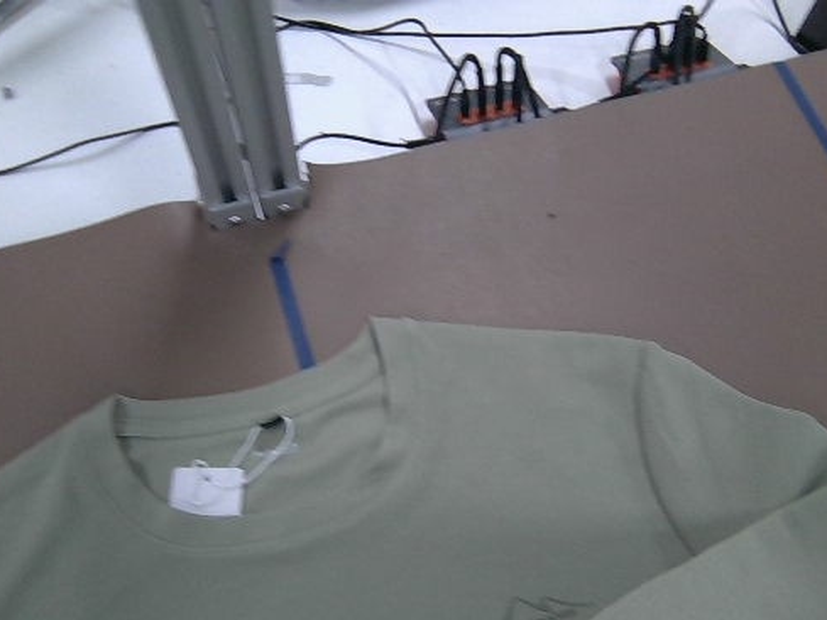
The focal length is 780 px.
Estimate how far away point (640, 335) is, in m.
0.494
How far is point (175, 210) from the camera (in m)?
0.520
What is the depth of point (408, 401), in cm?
47.2
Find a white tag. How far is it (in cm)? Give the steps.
Pixel: (202, 490)
Opposite edges: (169, 491), (242, 491)
Span in pixels = 242 - 169 = 73 px
Real span: about 4.1 cm
Distance = focal length * real span / span in pixels = 780 * 4.1 / 73 = 43.8 cm
